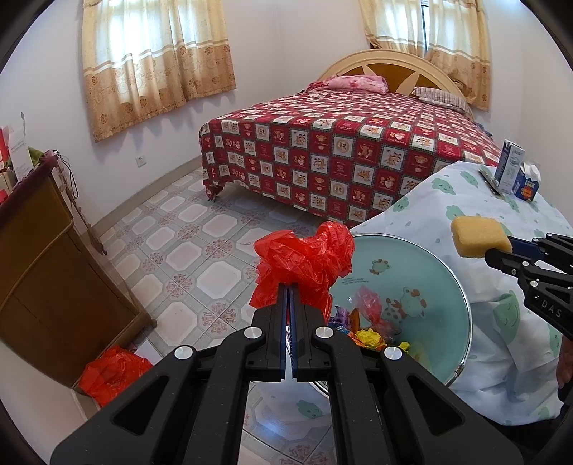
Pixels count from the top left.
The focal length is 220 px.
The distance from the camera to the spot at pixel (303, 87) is 252.8 centimetres.
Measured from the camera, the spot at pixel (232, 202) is 148.5 centimetres away.
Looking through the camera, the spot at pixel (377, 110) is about 97.8 centimetres away.
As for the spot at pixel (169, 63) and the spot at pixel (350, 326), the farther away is the spot at pixel (169, 63).
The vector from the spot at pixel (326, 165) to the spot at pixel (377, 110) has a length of 51.2 centimetres.
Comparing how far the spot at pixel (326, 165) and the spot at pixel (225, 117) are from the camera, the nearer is the spot at pixel (326, 165).
